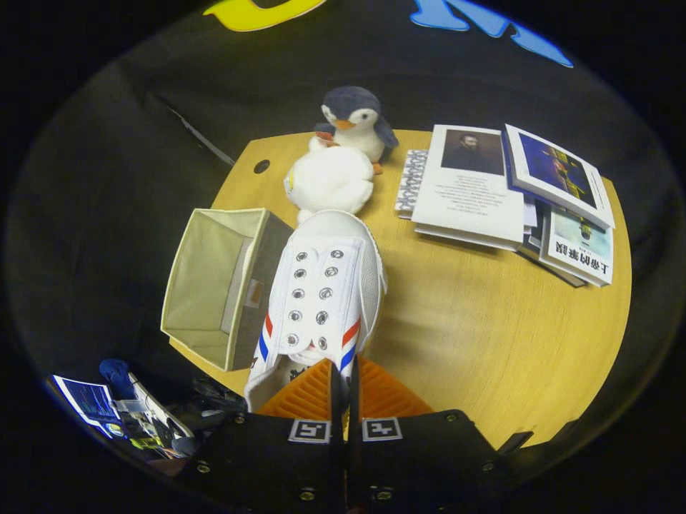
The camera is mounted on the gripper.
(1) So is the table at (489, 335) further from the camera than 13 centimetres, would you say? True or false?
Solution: True.
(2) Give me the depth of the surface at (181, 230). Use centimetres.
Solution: 92.4 centimetres.
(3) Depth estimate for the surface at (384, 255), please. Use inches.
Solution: 16.7 inches.
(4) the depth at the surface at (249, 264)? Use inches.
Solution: 11.8 inches.
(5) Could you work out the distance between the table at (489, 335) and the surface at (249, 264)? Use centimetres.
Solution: 39.8 centimetres.
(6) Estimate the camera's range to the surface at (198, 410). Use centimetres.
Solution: 106.5 centimetres.
